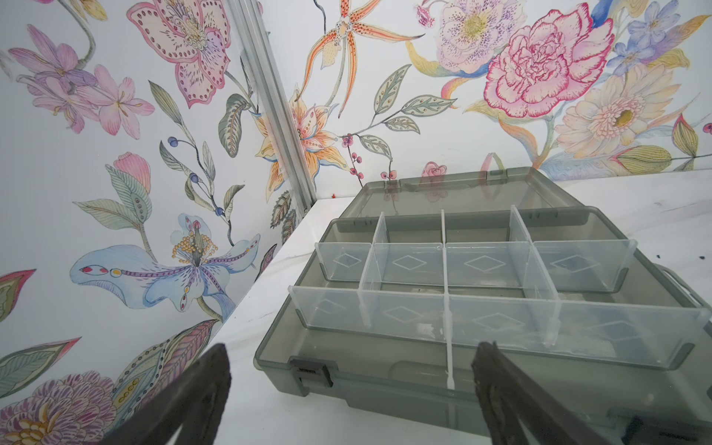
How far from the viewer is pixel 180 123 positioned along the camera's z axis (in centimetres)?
32.8

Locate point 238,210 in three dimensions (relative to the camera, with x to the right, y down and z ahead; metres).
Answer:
(-0.189, -0.010, 0.416)

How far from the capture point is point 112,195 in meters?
0.259

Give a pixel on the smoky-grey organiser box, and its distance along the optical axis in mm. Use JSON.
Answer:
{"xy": [385, 381], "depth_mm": 164}

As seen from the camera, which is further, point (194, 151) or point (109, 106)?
point (194, 151)

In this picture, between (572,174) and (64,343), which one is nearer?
(64,343)

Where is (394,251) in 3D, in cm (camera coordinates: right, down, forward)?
(4.4, 3.6, 26.6)

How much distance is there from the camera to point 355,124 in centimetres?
48.8

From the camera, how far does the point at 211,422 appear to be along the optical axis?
0.274ft

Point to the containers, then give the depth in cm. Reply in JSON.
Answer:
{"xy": [408, 265], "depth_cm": 27.2}

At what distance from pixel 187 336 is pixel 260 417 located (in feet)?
0.600

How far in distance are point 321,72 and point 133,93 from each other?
0.285 metres

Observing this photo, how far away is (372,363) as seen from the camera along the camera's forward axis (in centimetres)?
22.2

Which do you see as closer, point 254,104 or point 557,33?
point 557,33

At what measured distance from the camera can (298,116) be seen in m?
0.509

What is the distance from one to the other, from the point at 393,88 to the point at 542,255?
1.119 feet

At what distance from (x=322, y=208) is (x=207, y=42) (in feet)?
1.000

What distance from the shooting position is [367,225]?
13.42 inches

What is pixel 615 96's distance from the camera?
0.367 m
